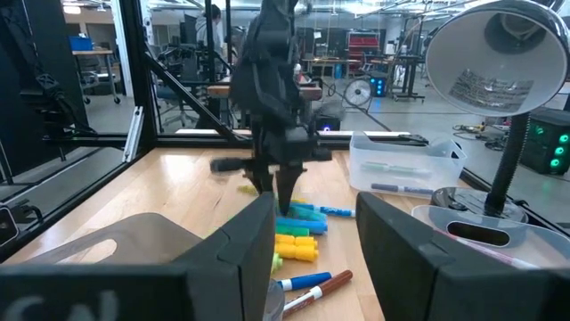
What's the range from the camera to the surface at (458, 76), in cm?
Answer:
36 centimeters
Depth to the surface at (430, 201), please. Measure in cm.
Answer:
53 centimeters
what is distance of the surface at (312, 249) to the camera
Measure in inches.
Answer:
15 inches
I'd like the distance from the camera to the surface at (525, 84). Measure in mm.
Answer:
319 millimeters
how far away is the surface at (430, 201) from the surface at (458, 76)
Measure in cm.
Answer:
25 centimeters
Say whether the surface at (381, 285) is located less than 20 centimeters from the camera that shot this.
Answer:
yes
